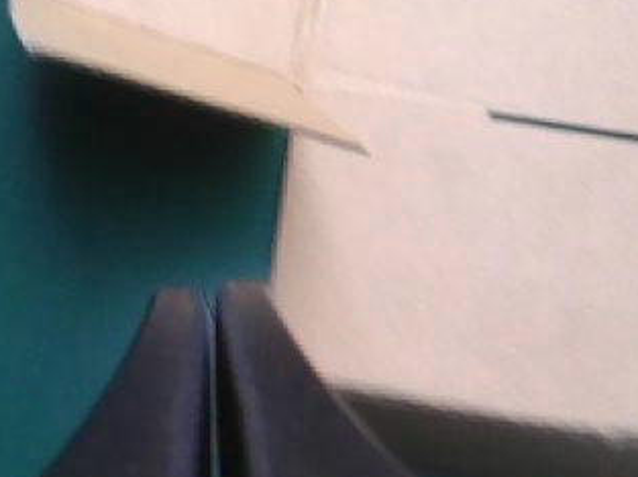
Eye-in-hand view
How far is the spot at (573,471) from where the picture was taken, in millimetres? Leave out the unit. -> 293
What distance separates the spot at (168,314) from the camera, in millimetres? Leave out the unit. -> 107
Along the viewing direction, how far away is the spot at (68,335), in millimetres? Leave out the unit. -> 295
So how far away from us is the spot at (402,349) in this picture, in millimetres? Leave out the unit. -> 300
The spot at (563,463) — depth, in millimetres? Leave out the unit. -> 294
